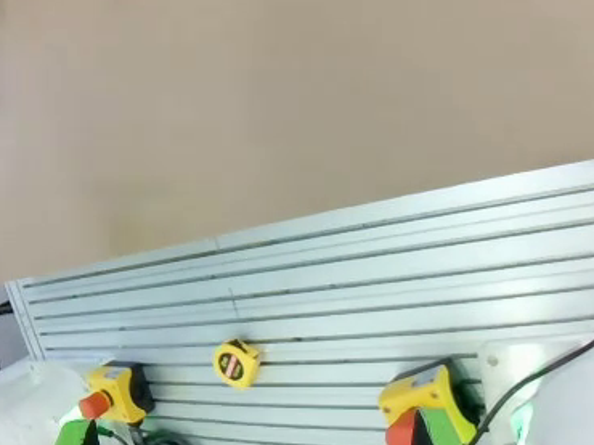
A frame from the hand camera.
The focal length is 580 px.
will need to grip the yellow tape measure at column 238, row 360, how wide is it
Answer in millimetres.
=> 60 mm
